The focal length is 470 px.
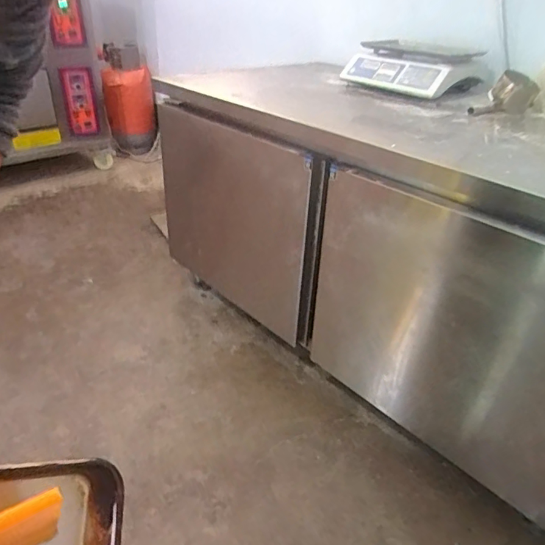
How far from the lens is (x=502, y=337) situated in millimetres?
911

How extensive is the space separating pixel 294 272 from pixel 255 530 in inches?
25.77

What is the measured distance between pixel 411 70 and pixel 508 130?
42.6 centimetres

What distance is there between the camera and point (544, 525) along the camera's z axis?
950 mm

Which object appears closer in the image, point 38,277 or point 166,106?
point 166,106

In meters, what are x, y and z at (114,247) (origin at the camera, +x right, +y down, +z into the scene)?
(-0.785, -0.122, 2.321)

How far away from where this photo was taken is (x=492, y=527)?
1089 millimetres

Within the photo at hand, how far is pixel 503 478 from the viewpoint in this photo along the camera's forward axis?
0.989 metres

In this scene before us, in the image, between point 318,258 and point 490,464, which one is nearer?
point 490,464

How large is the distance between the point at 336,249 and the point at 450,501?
2.248 feet

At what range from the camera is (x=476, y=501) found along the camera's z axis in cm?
114.4

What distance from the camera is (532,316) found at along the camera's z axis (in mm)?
857

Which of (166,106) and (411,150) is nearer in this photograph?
(411,150)

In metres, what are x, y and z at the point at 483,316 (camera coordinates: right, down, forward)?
(0.417, 0.087, 0.923)

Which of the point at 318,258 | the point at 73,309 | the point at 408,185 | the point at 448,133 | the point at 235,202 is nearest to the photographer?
the point at 408,185

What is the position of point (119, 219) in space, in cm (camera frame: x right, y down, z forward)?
(-82.1, -28.7, 251.4)

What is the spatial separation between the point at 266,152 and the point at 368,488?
90.4 cm

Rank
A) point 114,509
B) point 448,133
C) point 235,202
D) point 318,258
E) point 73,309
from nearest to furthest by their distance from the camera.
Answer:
1. point 114,509
2. point 448,133
3. point 318,258
4. point 235,202
5. point 73,309

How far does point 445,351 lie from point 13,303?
5.138 feet

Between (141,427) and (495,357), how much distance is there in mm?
934

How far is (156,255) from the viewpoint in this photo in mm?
2074

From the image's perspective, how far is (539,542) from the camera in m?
1.054

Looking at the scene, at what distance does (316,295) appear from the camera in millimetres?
1279
